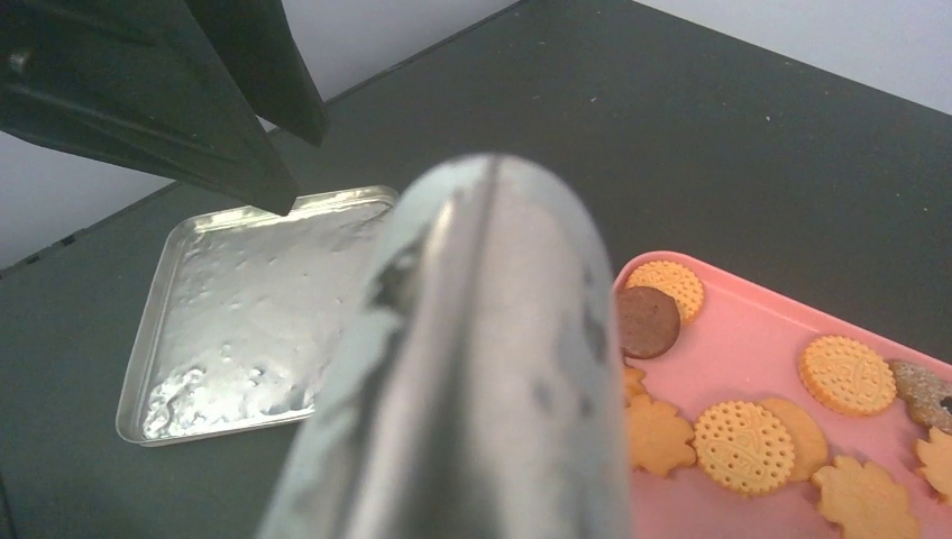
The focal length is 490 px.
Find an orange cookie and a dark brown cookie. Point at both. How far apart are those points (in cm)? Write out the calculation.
Orange cookie: at (844, 371), depth ≈ 27.2 cm
Dark brown cookie: at (649, 319), depth ≈ 28.6 cm
Difference in the image plane ≈ 11.0 cm
Depth difference = 28.6 - 27.2 = 1.4 cm
Straight-line distance = √(difference in the image plane² + depth difference²) = √(11.0² + 1.4²) = 11.1 cm
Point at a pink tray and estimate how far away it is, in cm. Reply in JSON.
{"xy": [729, 362], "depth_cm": 29.1}
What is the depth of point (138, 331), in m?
0.323
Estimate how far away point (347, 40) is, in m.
0.517
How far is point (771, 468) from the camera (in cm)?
23.8
